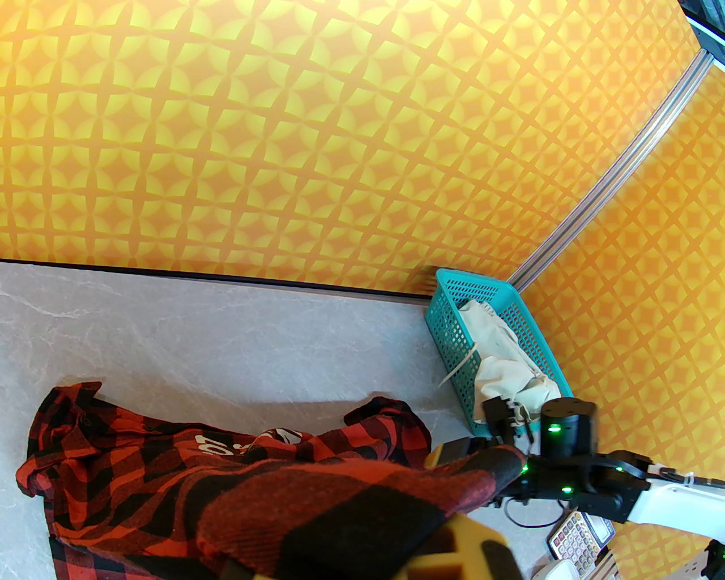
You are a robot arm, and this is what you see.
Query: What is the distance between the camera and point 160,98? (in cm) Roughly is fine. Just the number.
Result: 34
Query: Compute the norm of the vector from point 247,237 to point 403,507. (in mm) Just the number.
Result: 542
